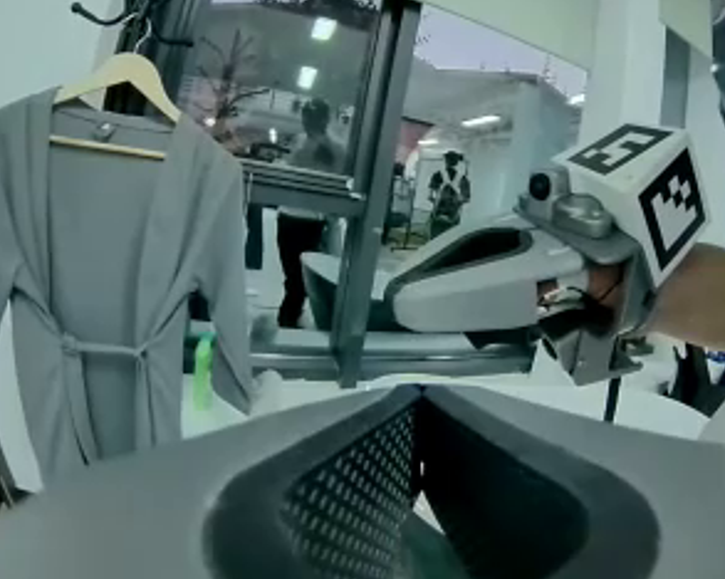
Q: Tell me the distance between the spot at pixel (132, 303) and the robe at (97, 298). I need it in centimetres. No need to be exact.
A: About 6cm, straight-line.
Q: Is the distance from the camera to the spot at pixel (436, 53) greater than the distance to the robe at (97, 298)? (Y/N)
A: Y.
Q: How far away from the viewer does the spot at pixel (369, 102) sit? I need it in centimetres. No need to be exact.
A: I'd estimate 102cm.
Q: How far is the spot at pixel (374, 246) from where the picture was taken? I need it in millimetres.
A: I'd say 1132mm.
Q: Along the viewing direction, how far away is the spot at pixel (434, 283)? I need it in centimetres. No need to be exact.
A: It's 19cm away.
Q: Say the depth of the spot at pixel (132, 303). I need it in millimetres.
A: About 604mm.
